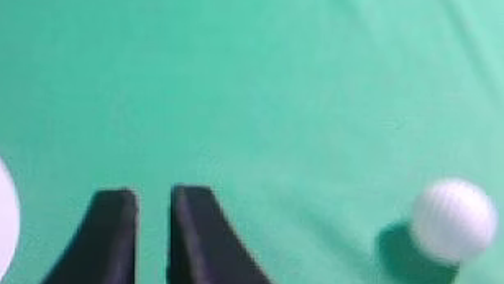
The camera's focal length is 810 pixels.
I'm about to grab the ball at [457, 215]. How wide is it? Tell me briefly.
Looks like 4.3 cm.
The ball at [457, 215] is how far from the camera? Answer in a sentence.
The depth is 39.5 cm.
